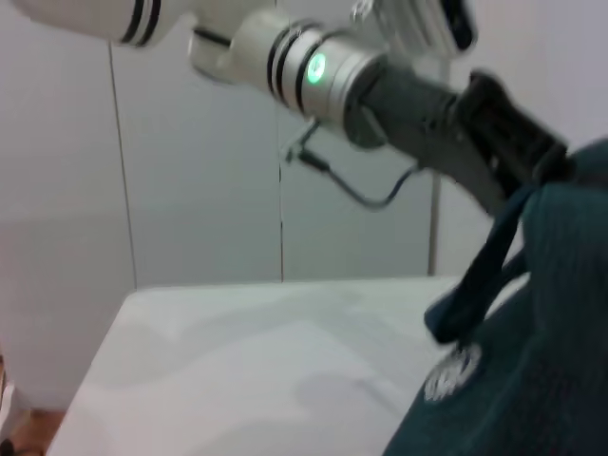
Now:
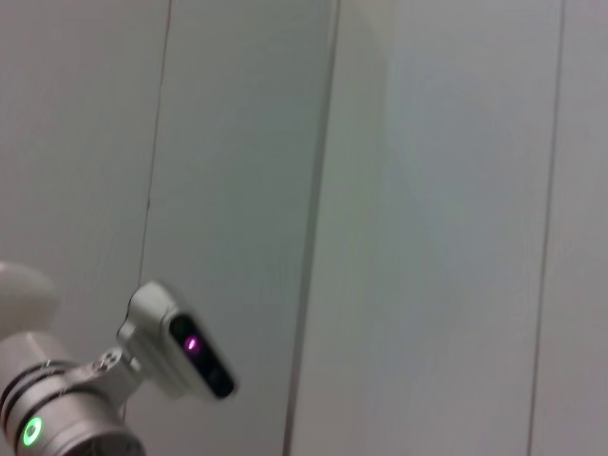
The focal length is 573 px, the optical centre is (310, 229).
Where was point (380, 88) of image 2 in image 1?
out of view
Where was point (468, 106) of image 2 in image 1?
out of view
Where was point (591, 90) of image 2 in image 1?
out of view
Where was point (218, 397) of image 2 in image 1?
[459, 49]
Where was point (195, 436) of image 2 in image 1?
[350, 205]
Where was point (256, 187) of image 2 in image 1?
out of view
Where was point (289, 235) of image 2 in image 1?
out of view
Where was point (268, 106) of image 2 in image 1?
out of view
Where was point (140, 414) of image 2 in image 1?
[298, 189]
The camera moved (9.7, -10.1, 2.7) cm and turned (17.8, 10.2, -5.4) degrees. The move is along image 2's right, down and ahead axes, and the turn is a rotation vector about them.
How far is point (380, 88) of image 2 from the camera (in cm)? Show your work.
Match in image 1: out of view, so can't triangulate
Estimated depth ≈ 90.5 cm
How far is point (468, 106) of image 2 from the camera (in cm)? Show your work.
Match in image 1: out of view, so can't triangulate
Estimated depth ≈ 61.7 cm
